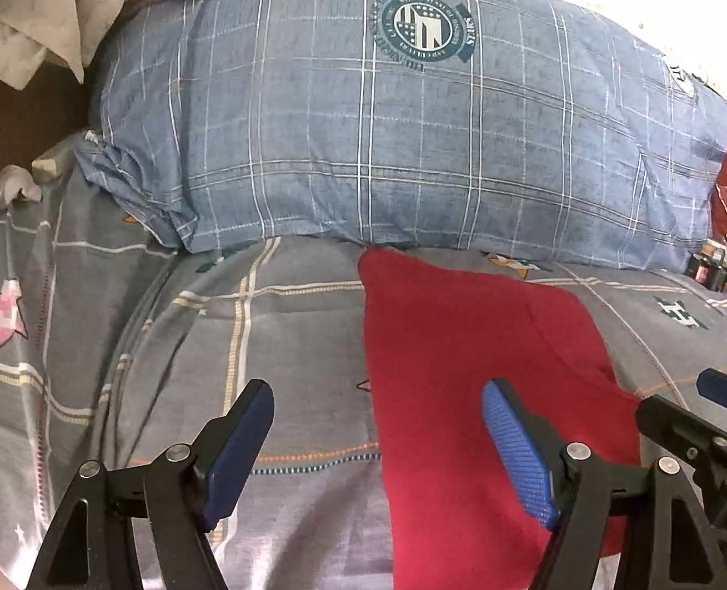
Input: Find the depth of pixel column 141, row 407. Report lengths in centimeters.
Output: around 26 centimeters
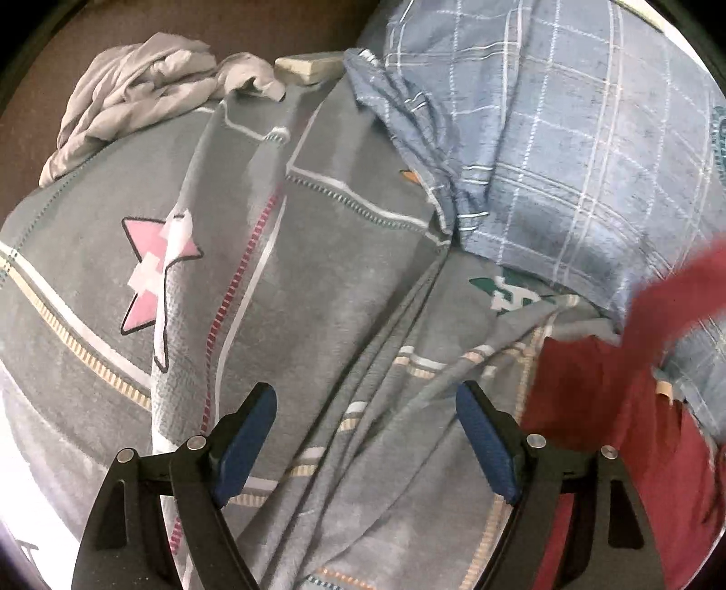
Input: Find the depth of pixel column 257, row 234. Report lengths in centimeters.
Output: around 15 centimeters
